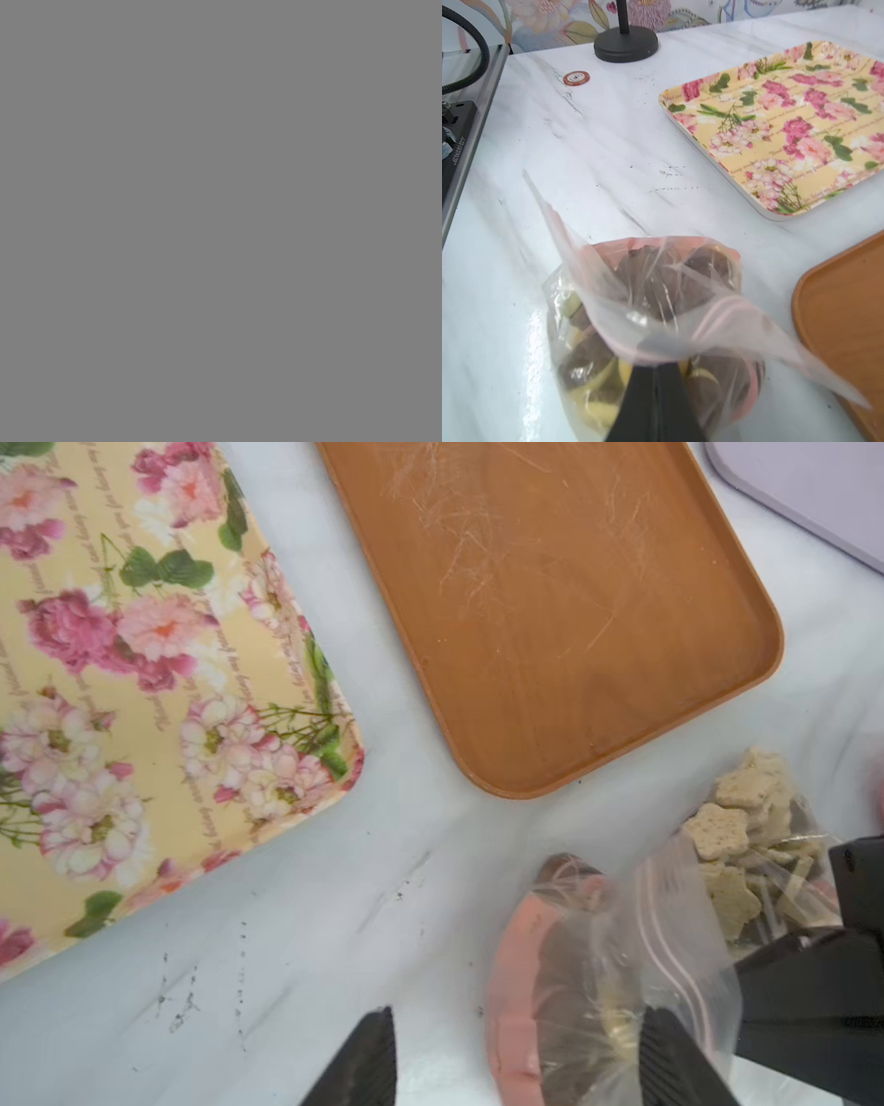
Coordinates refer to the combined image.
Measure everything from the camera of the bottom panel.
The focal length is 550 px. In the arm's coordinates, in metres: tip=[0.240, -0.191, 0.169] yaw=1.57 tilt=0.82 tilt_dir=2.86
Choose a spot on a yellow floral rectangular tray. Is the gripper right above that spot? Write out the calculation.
Yellow floral rectangular tray: at (3, 596)
Where the gripper would land: (423, 968)
Gap right in the picture ≈ -0.180 m
Gap up in the picture ≈ 0.138 m
Picture right, in the arm's axes = (cos(yaw), sin(yaw)) = (cos(1.57), sin(1.57)) = (0.001, 1.000)
Picture up, in the arm's axes = (-sin(yaw), cos(yaw)) = (-1.000, 0.001)
Move = gap right × picture right + gap up × picture up = -0.180 × (0.001, 1.000) + 0.138 × (-1.000, 0.001) = (-0.138, -0.180) m
Goal = tip + move = (0.240, -0.191) + (-0.138, -0.180) = (0.102, -0.371) m
Distance to move = √((-0.138)² + (-0.180)²) = 0.227 m
Lined up (within 0.02 m)? 0.227 ≥ 0.02, so no
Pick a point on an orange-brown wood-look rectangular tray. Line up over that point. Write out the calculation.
Orange-brown wood-look rectangular tray: at (509, 510)
Where the gripper would land: (423, 968)
Gap right in the picture ≈ 0.037 m
Gap up in the picture ≈ 0.225 m
Picture right, in the arm's axes = (cos(yaw), sin(yaw)) = (cos(1.57), sin(1.57)) = (0.001, 1.000)
Picture up, in the arm's axes = (-sin(yaw), cos(yaw)) = (-1.000, 0.001)
Move = gap right × picture right + gap up × picture up = 0.037 × (0.001, 1.000) + 0.225 × (-1.000, 0.001) = (-0.225, 0.037) m
Goal = tip + move = (0.240, -0.191) + (-0.225, 0.037) = (0.015, -0.154) m
Distance to move = √((-0.225)² + 0.037²) = 0.228 m
Lined up before the move (within 0.02 m)? 0.228 ≥ 0.02, so no
